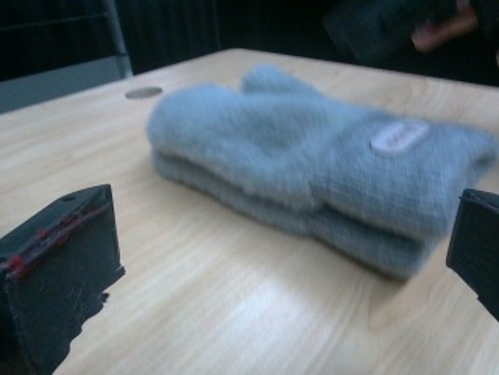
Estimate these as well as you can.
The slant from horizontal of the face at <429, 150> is 9°.
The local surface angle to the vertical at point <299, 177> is 37°.
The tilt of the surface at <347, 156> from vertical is 61°.
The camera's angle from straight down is 56°.
